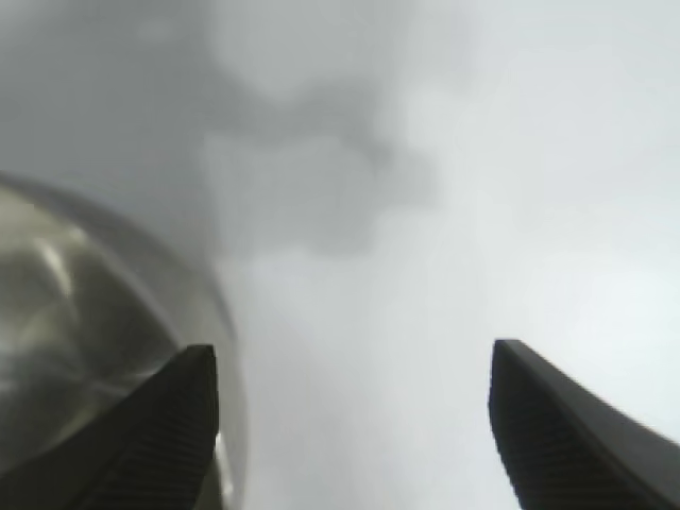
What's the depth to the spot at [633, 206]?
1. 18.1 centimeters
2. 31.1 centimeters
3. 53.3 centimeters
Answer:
1
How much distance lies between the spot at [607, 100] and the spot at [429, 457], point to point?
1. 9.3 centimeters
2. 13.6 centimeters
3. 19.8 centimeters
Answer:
2
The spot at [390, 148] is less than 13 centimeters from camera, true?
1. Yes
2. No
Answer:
2
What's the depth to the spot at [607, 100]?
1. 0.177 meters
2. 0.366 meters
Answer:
1
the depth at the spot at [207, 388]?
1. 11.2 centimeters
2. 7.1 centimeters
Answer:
1
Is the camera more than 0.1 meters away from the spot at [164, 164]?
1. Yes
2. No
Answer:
1
